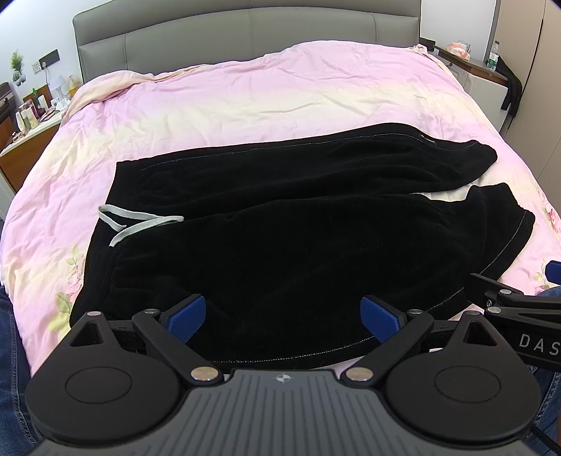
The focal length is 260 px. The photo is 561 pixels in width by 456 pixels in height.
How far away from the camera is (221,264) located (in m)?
0.350

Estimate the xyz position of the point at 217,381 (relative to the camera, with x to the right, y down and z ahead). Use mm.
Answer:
(-16, 39, 58)

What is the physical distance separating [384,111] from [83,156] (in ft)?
2.776

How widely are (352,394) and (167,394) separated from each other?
44 mm

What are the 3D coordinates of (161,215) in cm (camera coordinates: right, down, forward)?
(-19.9, -2.2, 40.7)

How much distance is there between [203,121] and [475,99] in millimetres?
1505

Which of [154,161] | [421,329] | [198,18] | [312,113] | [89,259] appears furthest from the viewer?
[198,18]

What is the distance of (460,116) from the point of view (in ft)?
2.168

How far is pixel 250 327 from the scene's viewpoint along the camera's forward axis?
0.299 meters

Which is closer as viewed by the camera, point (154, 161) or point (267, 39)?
point (154, 161)

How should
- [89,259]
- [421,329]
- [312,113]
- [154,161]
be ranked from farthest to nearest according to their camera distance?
1. [312,113]
2. [154,161]
3. [89,259]
4. [421,329]

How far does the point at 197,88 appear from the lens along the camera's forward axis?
0.761 meters

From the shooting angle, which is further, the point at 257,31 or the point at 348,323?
the point at 257,31

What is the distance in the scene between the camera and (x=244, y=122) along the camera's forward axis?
62.0 cm

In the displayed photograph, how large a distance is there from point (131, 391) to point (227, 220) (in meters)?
0.339

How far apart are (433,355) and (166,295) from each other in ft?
1.050

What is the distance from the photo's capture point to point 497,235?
366 mm

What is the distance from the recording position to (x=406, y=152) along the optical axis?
0.477m

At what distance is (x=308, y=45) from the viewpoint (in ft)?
2.859

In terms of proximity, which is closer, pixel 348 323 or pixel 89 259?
pixel 348 323

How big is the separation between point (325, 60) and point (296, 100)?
32.0cm

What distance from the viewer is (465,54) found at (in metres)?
0.960

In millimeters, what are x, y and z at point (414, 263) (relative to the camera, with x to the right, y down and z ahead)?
(184, 49, 328)
